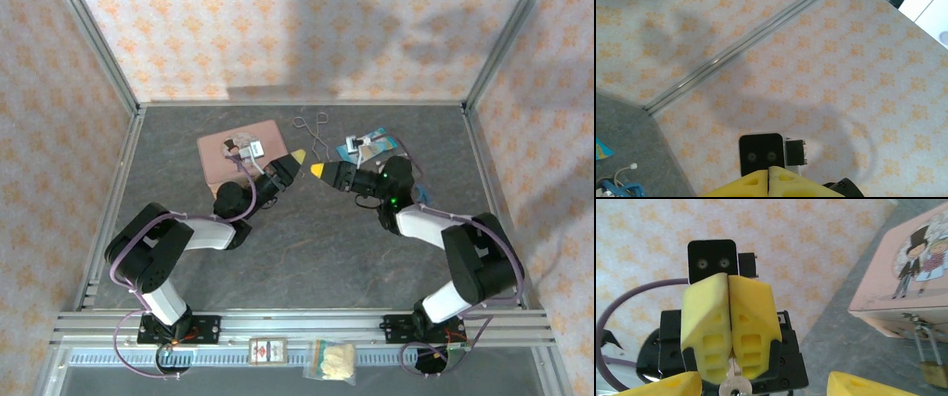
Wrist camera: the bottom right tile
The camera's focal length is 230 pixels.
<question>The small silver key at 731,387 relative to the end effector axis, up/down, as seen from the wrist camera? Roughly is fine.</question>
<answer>In the tool frame, the up-or-down offset from the tool line to the small silver key at 731,387 is 0.02 m down.</answer>
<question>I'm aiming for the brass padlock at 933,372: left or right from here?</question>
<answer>The lateral correction needed for the brass padlock at 933,372 is to the right.</answer>
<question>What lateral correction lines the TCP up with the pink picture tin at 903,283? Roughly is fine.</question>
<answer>The left/right gap between the gripper fingers and the pink picture tin at 903,283 measures 0.18 m right.</answer>
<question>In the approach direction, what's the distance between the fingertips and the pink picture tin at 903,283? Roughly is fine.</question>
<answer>Measured along the approach axis, the fingertips are short of the pink picture tin at 903,283 by 0.21 m.</answer>
